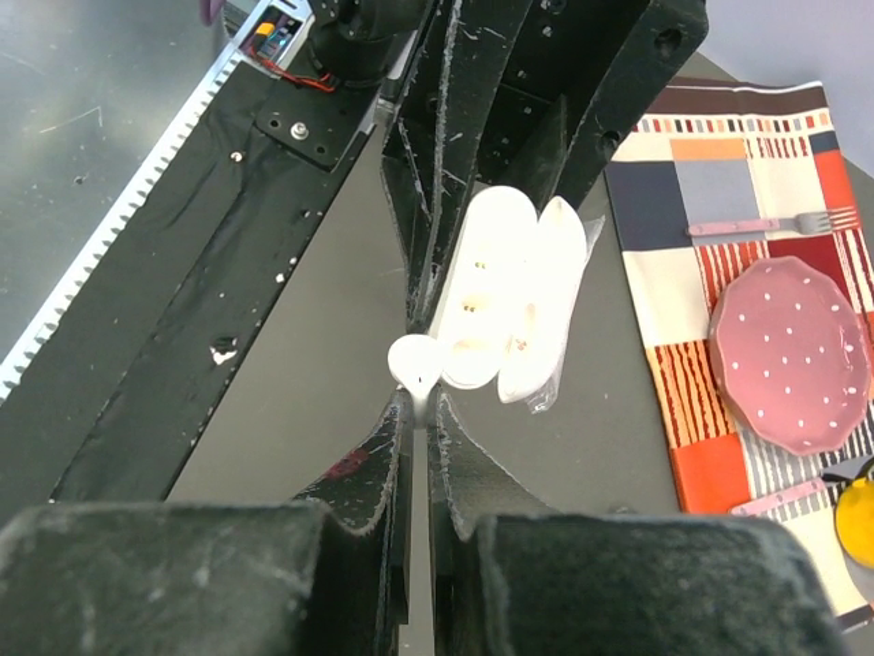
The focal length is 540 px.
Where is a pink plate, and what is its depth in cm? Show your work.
Pixel: (787, 338)
Opposite edges: (770, 259), (809, 454)
Size in the image = √((809 - 770)² + (454 - 259)²) = 199 px
True size ≈ 19.3 cm
Distance = focal length × true size / size in the image = 540 × 19.3 / 199 = 52.4 cm
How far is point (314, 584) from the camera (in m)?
0.031
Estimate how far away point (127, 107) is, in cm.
39.0
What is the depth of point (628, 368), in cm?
48.6
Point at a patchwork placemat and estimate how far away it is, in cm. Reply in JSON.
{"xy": [720, 151], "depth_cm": 56.6}
